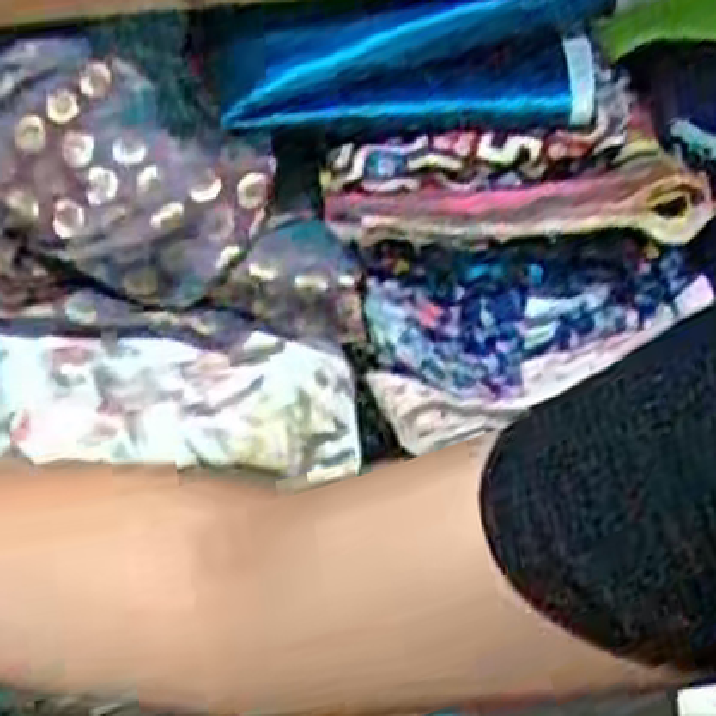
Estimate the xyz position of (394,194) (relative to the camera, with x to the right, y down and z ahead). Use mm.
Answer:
(18, -83, 709)

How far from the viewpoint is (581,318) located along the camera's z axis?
2.510ft

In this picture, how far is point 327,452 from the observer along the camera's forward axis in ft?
2.335

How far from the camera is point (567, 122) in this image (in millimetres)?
709

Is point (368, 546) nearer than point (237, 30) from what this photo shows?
Yes

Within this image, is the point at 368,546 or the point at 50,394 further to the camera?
the point at 50,394

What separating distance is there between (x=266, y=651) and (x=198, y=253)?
31.8 cm

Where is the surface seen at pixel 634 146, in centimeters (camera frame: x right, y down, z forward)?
(15.1, -11.4, 75.7)

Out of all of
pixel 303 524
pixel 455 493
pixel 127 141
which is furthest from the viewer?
pixel 127 141

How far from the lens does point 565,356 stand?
0.767 meters

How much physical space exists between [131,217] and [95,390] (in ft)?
0.294

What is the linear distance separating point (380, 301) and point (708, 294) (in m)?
0.201

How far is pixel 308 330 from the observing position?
0.706 meters

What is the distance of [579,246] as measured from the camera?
0.750 m

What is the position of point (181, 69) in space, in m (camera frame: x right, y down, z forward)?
(-0.086, -0.140, 0.673)

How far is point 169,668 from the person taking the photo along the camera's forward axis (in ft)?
1.303

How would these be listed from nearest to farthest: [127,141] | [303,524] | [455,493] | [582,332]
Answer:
[455,493], [303,524], [127,141], [582,332]

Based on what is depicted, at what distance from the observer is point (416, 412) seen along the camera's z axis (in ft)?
2.468

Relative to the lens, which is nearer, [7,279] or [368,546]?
[368,546]

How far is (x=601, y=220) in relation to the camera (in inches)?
28.00

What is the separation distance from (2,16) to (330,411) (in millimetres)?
251

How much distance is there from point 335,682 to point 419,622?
0.116 ft

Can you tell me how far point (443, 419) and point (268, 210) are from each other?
0.158m
